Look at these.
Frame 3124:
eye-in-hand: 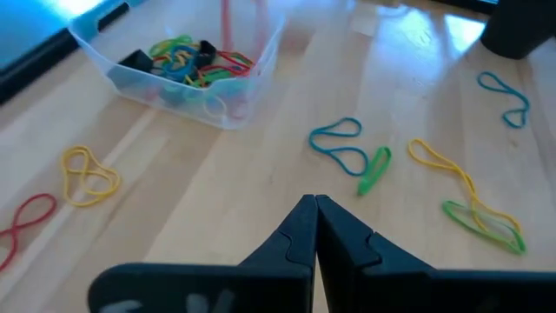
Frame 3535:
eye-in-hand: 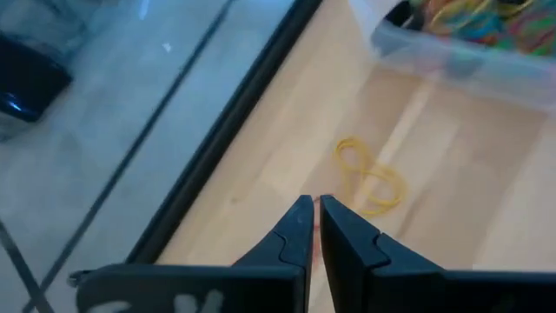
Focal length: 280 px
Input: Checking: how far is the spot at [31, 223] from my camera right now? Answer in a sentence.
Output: The spot at [31, 223] has a depth from the camera of 1.692 m.
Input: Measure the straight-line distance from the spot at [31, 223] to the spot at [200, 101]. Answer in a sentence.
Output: Between the spot at [31, 223] and the spot at [200, 101], the distance is 1.303 m.
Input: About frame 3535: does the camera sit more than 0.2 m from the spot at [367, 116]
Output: yes
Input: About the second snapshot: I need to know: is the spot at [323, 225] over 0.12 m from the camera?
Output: no
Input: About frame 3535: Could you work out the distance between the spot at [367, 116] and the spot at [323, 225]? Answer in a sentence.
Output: The actual distance between the spot at [367, 116] and the spot at [323, 225] is close to 0.195 m.
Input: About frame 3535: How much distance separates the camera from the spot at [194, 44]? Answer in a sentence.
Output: Measured from the camera, the spot at [194, 44] is 1.695 m away.
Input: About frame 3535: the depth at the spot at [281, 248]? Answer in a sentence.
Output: Seen from the camera, the spot at [281, 248] lies at a depth of 0.065 m.
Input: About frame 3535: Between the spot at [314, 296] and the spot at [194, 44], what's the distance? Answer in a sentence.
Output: The direct distance between the spot at [314, 296] and the spot at [194, 44] works out to 1.763 m.
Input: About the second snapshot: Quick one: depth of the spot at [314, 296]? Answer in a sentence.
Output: Seen from the camera, the spot at [314, 296] lies at a depth of 0.228 m.
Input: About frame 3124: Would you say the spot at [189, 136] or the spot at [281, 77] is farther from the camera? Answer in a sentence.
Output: Of the spot at [189, 136] and the spot at [281, 77], the camera is farther from the spot at [281, 77].
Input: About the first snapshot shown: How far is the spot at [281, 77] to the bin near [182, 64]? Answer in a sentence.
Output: Measured point to point, the spot at [281, 77] and the bin near [182, 64] are 0.129 m apart.
